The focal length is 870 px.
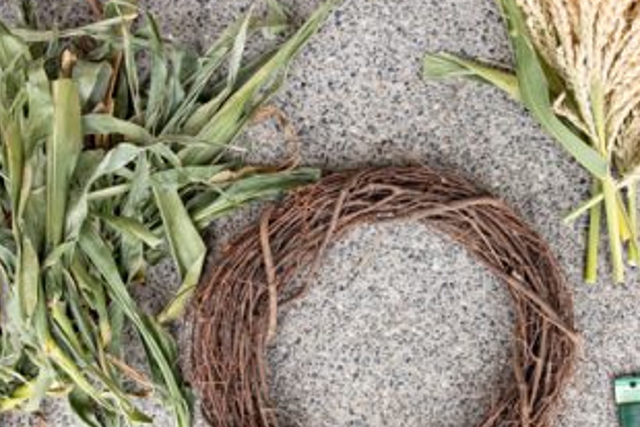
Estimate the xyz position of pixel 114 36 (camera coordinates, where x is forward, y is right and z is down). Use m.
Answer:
(1.40, -0.31, -0.27)

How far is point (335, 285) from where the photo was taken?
1469 millimetres

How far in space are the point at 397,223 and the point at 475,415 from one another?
1.15 ft

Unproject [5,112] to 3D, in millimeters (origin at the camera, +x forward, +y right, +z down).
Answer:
(1329, -453, -144)

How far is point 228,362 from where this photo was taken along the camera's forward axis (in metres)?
1.40

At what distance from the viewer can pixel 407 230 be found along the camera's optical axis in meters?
1.46

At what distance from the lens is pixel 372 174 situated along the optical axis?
1387mm

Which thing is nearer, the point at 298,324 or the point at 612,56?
the point at 612,56

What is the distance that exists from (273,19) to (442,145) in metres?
0.34

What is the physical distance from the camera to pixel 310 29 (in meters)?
1.40

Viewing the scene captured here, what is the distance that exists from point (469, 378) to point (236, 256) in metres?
0.44

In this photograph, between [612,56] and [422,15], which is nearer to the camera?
[612,56]

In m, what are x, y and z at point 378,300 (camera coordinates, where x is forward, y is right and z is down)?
(1.46, 0.10, 0.15)

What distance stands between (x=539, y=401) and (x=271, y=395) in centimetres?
45

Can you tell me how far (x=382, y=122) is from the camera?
1458 millimetres

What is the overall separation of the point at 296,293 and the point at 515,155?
1.41 feet

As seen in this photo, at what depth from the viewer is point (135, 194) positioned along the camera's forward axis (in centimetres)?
136

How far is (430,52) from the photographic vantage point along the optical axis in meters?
1.45

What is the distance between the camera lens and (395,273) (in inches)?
57.4

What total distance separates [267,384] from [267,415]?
0.22 ft
